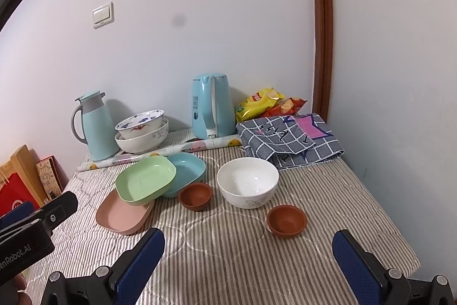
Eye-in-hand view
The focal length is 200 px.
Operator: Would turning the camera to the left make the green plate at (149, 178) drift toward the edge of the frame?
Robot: no
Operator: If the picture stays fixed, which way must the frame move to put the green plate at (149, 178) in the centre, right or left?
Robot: left
